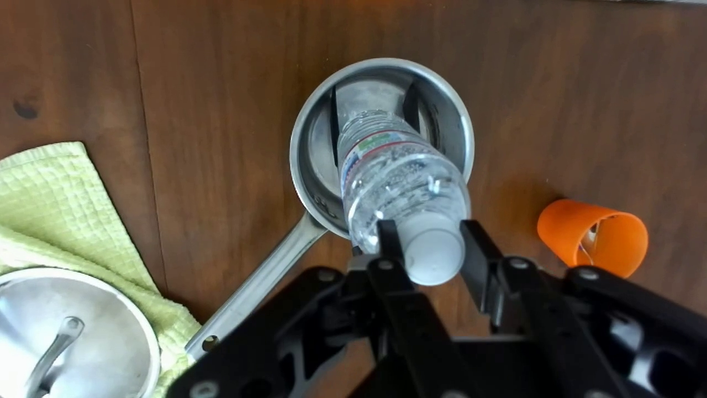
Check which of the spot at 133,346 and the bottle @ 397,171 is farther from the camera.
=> spot at 133,346
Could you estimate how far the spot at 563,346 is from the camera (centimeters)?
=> 8.4
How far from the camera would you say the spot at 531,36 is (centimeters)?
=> 40.3
